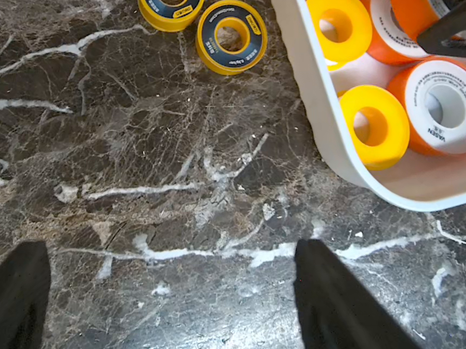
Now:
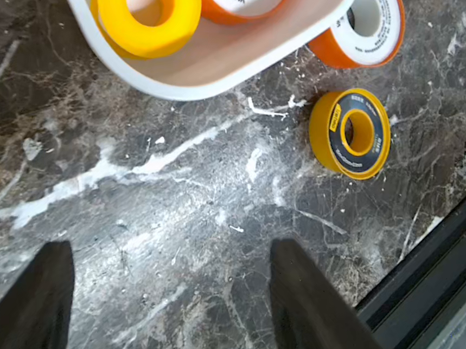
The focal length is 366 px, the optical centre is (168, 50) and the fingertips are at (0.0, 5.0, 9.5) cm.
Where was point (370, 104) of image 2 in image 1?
out of view
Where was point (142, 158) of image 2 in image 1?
[343, 244]
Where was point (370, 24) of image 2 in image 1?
out of view
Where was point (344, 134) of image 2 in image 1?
out of view
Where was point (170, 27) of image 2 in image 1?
[383, 149]
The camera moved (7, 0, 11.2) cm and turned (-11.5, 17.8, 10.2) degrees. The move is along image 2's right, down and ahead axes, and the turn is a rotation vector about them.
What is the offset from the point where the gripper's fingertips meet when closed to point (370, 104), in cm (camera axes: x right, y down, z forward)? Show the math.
Same point in image 1: out of view, so can't triangulate
Depth by eye ≈ 25.3 cm
Right of the camera ≈ 14.0 cm
Down from the camera ≈ 3.5 cm
From the fingertips = (right, down, depth) − fingertips = (14.0, 3.5, 25.3) − (0.0, 5.0, 9.5) = (14.0, -1.5, 15.8) cm
Between the fingers? no
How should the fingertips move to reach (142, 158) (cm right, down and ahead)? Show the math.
Same point in image 1: (343, 244)
Lens distortion: small
With the camera's turn undone = (343, 244) rotated by (11.5, -17.8, -10.2) degrees = (231, 126)
Parallax in x = 231 − 142 = 89 px
Pixels from centre = 231 − 168 = 63 px
Depth = (focal length × move right − pixels from centre × move ahead) ÷ parallax = (366 × 7 − 63 × 11.2) ÷ 89 = (2562 − 705.6) ÷ 89 = 1856.4 ÷ 89 = 20.9 cm
Right of the camera ≈ -1.5 cm
Down from the camera ≈ 5.8 cm
From the fingertips = (right, down, depth) − fingertips = (-1.5, 5.8, 20.9) − (0.0, 5.0, 9.5) = (-1.5, 0.8, 11.4) cm
Between the fingers? no
